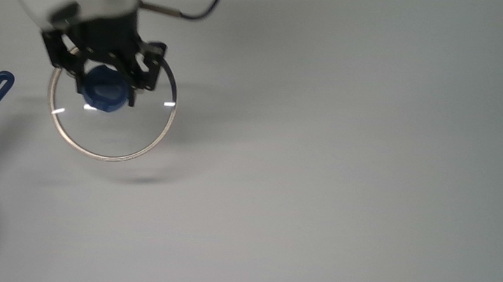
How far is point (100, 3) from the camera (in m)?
0.60
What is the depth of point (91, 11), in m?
0.61
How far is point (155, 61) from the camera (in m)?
0.70
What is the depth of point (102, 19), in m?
0.63
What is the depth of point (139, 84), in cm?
75.6
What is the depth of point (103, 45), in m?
0.67
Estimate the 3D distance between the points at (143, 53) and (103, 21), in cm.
8.4
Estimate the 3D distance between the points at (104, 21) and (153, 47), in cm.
8.5
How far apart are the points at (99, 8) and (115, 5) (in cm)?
1.6
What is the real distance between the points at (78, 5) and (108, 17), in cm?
4.4
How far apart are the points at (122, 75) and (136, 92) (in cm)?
4.4
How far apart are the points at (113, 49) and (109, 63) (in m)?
0.03
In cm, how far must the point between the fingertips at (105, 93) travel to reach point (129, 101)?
3.6
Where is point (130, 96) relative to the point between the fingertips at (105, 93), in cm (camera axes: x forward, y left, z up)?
-2.1, -3.4, -0.8
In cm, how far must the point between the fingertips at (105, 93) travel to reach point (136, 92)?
4.8
